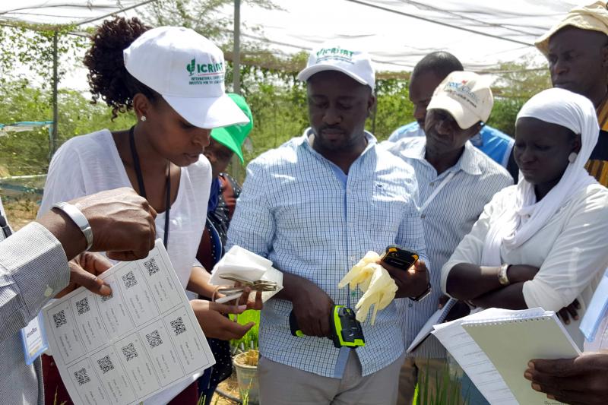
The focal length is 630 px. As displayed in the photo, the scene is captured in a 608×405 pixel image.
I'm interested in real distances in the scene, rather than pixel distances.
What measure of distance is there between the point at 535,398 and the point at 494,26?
20.0 ft

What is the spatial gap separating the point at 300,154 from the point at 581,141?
115cm

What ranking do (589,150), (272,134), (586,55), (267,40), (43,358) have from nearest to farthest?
(43,358) < (589,150) < (586,55) < (267,40) < (272,134)

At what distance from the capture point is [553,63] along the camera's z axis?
3.18m

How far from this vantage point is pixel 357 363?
2447 mm

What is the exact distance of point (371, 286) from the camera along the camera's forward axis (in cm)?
225

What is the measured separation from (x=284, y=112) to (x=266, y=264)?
27.6 ft

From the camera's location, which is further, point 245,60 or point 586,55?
point 245,60

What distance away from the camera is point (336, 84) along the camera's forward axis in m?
2.60

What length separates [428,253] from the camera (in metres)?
3.09

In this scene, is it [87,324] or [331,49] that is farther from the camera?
[331,49]

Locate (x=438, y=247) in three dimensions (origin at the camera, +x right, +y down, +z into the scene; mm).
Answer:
(664, 221, 3084)

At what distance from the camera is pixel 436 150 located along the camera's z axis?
3260 millimetres

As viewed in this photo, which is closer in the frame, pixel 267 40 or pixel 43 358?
pixel 43 358

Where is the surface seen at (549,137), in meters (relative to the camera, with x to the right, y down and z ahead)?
(1.00, -0.27, 2.54)

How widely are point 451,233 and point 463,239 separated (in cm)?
29

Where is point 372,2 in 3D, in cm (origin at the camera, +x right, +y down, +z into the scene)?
(68, -199, 623)

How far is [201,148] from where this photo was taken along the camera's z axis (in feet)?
7.10

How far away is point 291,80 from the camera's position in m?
10.6

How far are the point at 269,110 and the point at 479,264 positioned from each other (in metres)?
7.79

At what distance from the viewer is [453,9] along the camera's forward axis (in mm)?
6414

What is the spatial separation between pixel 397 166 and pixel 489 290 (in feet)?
2.10

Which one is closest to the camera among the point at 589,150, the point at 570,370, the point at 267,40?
the point at 570,370
